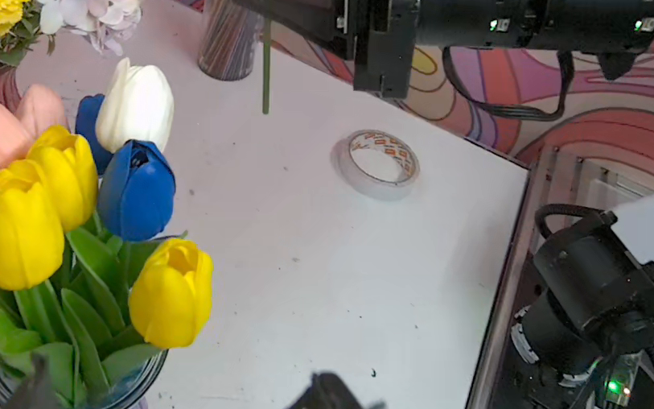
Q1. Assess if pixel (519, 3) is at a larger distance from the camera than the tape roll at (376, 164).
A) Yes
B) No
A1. B

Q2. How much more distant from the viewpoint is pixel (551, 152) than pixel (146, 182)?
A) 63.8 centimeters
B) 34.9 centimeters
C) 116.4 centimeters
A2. A

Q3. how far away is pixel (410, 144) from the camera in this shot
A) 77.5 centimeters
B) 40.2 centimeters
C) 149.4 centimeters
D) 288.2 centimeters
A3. A

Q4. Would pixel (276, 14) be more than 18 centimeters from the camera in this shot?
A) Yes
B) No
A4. A

